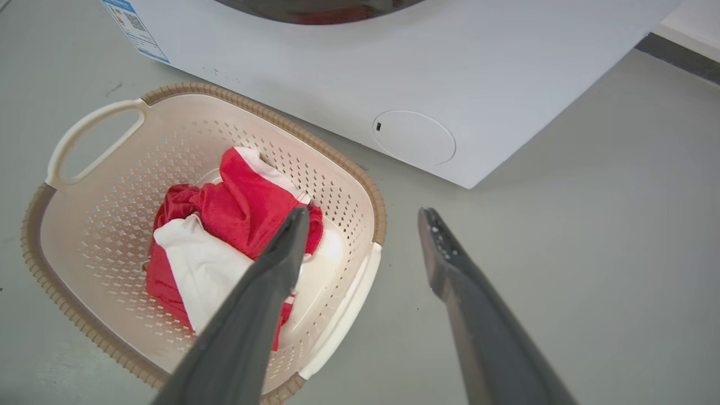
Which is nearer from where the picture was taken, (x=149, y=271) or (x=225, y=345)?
(x=225, y=345)

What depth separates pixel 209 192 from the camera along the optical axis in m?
0.33

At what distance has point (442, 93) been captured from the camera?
0.30 metres

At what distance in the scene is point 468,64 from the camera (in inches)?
10.08

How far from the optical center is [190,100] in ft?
1.06

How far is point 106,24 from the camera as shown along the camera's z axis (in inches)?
22.01

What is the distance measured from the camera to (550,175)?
0.48m

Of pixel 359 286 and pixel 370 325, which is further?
pixel 370 325

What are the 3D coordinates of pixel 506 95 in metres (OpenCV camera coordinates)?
(0.145, -0.102, 0.267)

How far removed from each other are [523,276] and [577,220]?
14.9 cm

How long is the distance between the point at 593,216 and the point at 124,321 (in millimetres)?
646

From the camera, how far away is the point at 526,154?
496 millimetres

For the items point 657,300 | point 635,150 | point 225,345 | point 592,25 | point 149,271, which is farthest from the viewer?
point 635,150

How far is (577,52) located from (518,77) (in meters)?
0.05

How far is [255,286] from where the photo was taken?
0.258 ft

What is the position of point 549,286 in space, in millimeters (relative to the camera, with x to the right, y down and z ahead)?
(285, 128, 404)

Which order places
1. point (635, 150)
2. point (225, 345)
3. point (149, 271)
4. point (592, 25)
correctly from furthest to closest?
1. point (635, 150)
2. point (149, 271)
3. point (592, 25)
4. point (225, 345)

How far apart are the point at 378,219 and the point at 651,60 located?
2.837 ft

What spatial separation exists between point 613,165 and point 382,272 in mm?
485

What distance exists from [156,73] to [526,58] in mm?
608

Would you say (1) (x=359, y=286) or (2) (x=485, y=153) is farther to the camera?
(2) (x=485, y=153)

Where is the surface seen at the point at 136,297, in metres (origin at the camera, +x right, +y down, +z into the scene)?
(-0.238, 0.105, 0.291)

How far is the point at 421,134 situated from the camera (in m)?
0.37
